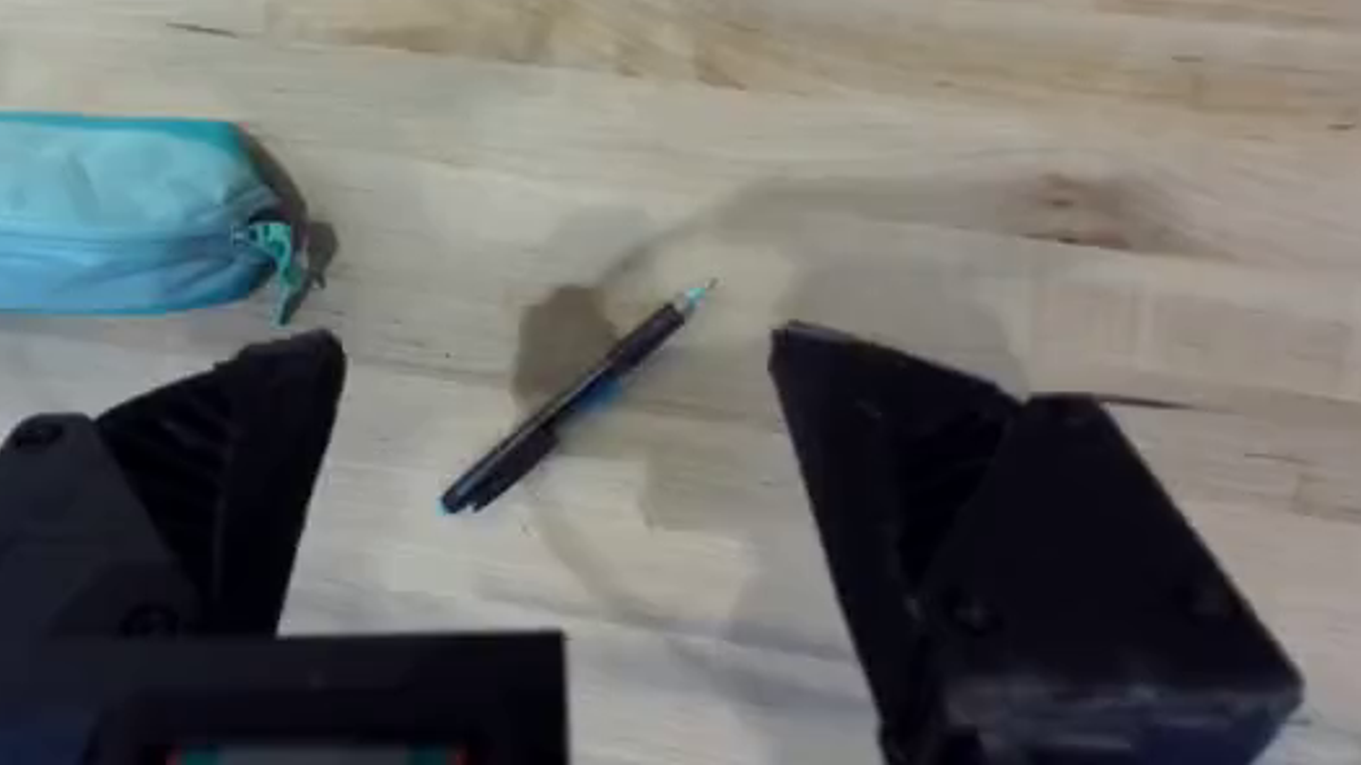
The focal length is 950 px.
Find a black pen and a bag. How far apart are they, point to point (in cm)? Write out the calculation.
Black pen: pixel (519, 452), depth ≈ 39.2 cm
Bag: pixel (11, 211), depth ≈ 33.3 cm
Offset across the image ≈ 20.1 cm
Depth offset = 39.2 - 33.3 = 5.9 cm
Straight-line distance = √(offset across the image² + depth offset²) = √(20.1² + 5.9²) = 20.9 cm
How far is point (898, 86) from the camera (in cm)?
38.0
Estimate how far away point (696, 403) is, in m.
0.391
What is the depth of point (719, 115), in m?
0.388
